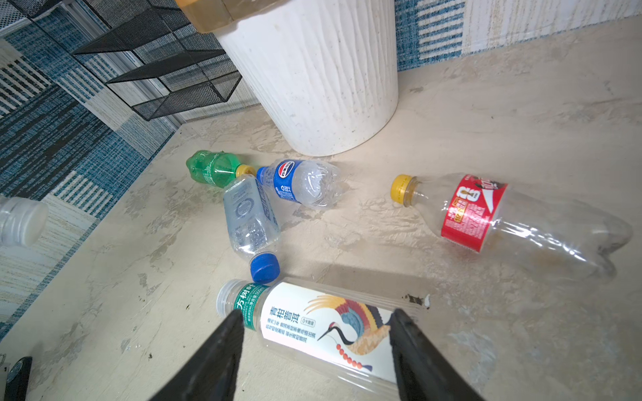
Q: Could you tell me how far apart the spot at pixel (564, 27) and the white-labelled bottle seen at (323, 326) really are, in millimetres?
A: 521
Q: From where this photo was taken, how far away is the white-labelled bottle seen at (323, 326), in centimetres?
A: 17.0
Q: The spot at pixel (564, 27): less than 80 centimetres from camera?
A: Yep
